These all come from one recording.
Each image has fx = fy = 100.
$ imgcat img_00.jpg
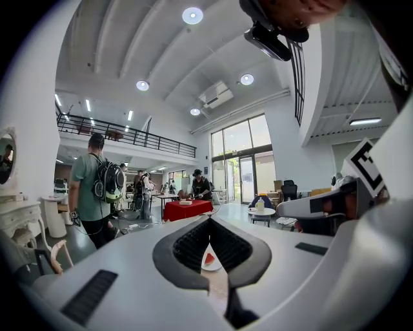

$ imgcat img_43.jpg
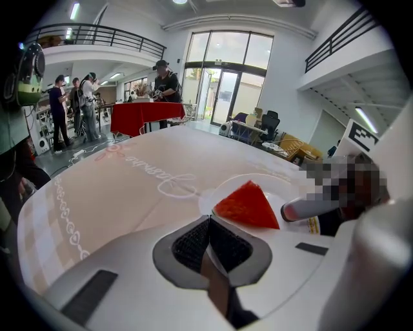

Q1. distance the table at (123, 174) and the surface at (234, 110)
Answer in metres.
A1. approximately 4.28 m

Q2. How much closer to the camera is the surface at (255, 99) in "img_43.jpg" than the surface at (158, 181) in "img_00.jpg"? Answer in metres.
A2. 4.05 m

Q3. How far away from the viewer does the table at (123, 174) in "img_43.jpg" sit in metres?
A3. approximately 0.14 m

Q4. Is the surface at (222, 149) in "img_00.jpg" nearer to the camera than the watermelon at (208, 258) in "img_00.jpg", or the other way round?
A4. the watermelon at (208, 258) in "img_00.jpg"

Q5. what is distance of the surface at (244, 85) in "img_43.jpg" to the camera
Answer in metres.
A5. approximately 2.92 m

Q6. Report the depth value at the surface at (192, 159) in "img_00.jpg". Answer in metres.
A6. approximately 6.01 m

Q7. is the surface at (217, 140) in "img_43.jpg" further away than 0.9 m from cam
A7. no

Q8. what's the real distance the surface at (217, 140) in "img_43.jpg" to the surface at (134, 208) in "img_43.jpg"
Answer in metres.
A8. approximately 0.32 m

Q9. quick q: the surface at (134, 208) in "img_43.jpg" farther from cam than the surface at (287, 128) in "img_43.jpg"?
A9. no

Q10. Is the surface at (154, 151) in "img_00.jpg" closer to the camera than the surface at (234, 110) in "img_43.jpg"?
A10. no

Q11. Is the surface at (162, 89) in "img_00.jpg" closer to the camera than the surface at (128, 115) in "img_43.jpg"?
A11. no

